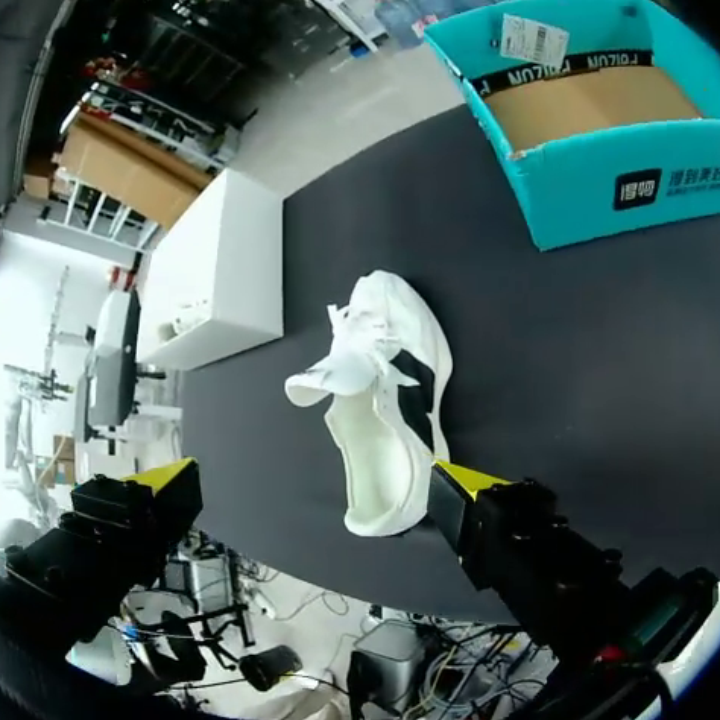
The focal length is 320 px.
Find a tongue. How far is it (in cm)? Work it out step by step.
Pixel: (347, 372)
Edges: (286, 392), (371, 364)
Apparent size = √((371 - 286)² + (392 - 364)²) = 89 px
Real size ≈ 8.0 cm
Distance from the camera = focal length · real size / apparent size = 320 · 8.0 / 89 = 28.8 cm
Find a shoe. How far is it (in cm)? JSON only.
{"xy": [386, 366], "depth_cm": 28.8}
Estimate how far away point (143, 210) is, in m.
3.115
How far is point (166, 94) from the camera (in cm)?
231.0
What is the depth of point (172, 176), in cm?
280.0
